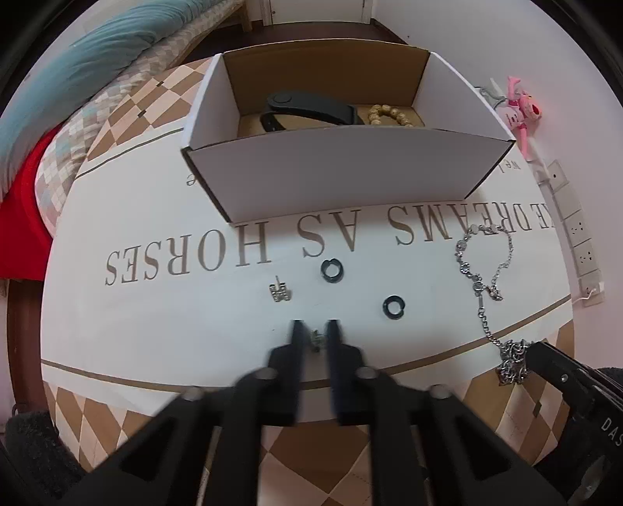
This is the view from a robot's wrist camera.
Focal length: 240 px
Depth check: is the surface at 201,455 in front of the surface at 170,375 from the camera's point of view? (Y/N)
Y

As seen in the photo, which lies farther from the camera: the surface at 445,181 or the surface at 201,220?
the surface at 201,220

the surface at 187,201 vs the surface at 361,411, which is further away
the surface at 187,201

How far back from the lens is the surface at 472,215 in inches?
6.1 inches

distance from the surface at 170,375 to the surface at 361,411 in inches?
4.8 inches

